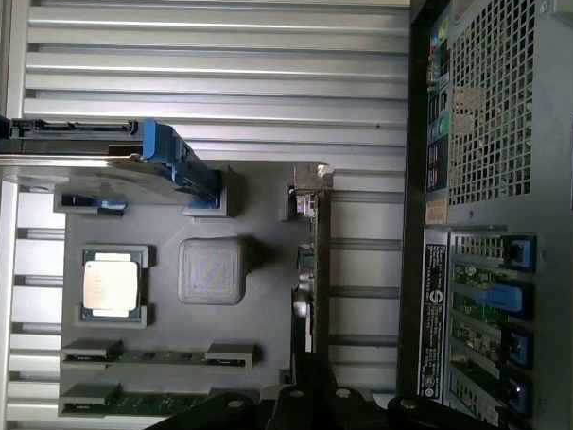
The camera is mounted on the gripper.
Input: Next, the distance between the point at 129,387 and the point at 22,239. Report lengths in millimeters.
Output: That's roughly 154 mm.
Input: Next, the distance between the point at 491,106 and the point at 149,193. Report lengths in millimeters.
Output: That's roughly 206 mm.
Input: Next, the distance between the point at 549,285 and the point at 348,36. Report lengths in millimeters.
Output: That's roughly 254 mm.
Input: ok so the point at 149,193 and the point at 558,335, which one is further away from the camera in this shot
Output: The farther one is the point at 149,193.
